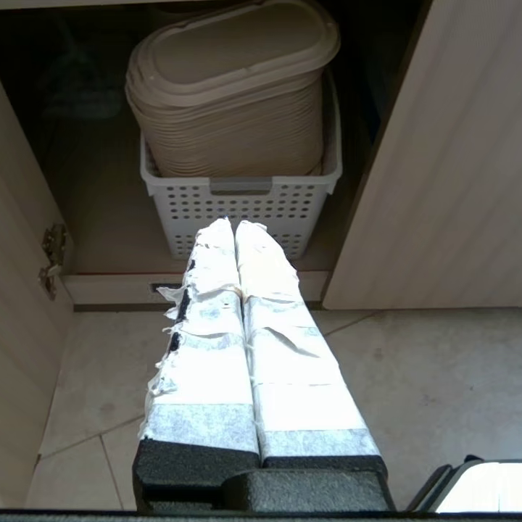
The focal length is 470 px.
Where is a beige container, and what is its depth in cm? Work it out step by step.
Pixel: (224, 88)
Opposite edges: (126, 88), (320, 88)
Span in the image = 320 - 126 = 194 px
Actual span ≈ 22.9 cm
Distance from the camera = focal length * actual span / span in the image = 470 * 22.9 / 194 = 55.5 cm
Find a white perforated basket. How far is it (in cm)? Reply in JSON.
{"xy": [278, 201], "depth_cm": 62.5}
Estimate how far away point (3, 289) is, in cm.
53.2
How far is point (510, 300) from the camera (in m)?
0.70
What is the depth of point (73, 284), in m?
0.72
